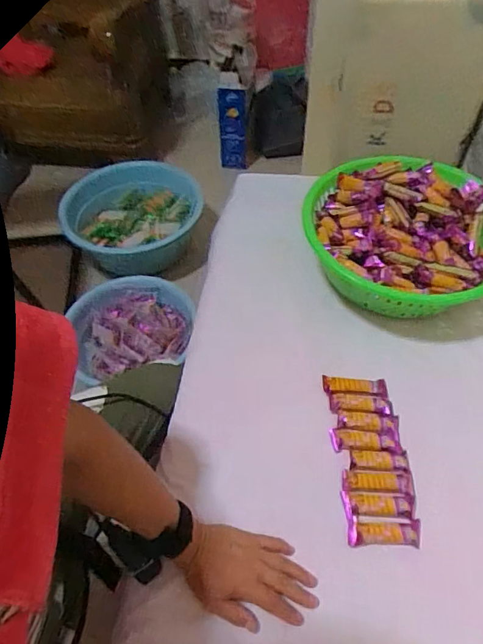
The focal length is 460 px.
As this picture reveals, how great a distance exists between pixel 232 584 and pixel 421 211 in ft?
2.10

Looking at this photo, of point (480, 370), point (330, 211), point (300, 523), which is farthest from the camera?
point (330, 211)

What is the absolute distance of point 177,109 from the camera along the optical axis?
75.53 inches

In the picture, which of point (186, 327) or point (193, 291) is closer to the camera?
point (186, 327)

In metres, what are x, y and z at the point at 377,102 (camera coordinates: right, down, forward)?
(0.349, -0.562, 1.177)

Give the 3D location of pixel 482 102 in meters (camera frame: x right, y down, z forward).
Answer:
(0.617, -0.564, 1.178)

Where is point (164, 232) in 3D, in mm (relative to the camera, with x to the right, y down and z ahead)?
(-237, -274, 1409)

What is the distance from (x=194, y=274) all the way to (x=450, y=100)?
0.85 meters

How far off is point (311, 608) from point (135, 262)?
1067mm

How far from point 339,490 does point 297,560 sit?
9.8cm

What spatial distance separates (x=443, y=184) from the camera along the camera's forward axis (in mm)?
807

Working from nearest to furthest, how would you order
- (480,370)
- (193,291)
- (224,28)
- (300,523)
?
1. (300,523)
2. (480,370)
3. (193,291)
4. (224,28)

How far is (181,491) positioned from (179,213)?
3.474 feet

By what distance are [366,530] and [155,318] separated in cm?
86.6

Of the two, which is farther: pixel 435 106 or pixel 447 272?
pixel 435 106

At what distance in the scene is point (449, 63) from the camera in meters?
1.11

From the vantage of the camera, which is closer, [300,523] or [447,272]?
[300,523]

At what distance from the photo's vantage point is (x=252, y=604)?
0.52 metres

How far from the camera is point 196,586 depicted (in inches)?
20.47

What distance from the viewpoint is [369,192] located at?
0.77 meters

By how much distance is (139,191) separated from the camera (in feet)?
5.05

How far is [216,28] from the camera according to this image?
1861 millimetres

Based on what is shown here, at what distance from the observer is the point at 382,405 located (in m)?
0.65
